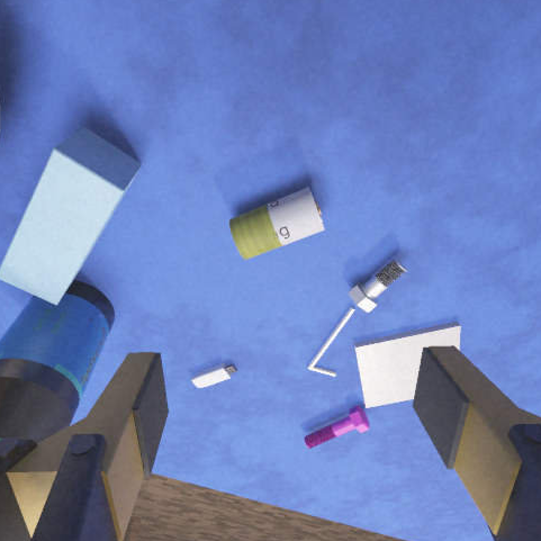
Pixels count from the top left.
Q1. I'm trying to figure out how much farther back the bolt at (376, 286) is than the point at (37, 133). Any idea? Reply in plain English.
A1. by 2.1 inches

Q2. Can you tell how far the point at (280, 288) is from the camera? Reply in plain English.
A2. It's roughly 10.3 inches from the lens.

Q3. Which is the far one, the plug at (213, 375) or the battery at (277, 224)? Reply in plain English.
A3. It would be the plug.

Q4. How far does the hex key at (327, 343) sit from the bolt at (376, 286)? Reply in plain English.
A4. Estimated: 2.7 inches.

